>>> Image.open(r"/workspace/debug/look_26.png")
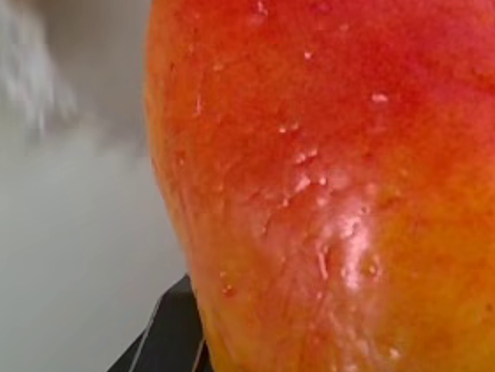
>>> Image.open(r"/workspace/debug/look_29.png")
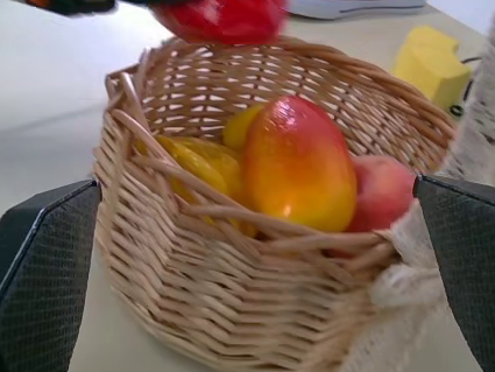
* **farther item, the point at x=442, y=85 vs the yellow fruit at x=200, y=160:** point at x=442, y=85
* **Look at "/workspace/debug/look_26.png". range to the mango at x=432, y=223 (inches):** 2
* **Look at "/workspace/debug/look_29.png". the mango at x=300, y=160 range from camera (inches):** 9
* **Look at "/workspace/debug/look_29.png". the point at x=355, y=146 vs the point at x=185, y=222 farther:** point at x=355, y=146
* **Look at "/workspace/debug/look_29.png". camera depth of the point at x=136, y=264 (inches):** 9
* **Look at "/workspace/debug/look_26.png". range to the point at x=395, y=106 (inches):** 2
